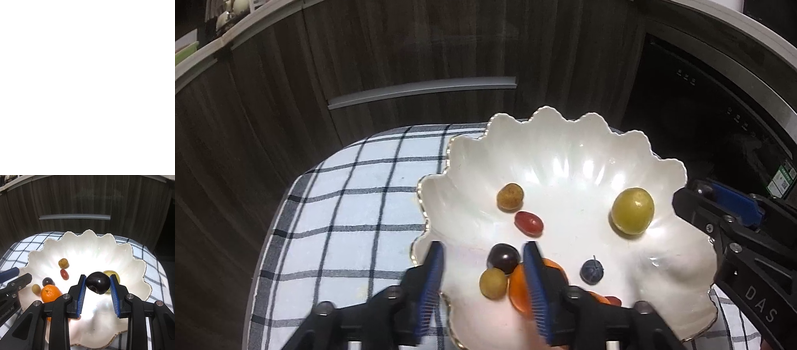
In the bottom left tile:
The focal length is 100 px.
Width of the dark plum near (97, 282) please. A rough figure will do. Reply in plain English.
From the image, the width of the dark plum near (97, 282) is estimated at 3 cm.
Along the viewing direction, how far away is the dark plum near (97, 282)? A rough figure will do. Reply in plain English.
The depth of the dark plum near (97, 282) is 11 cm.
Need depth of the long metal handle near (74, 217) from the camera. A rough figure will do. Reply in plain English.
In camera coordinates, the long metal handle near (74, 217) has a depth of 70 cm.
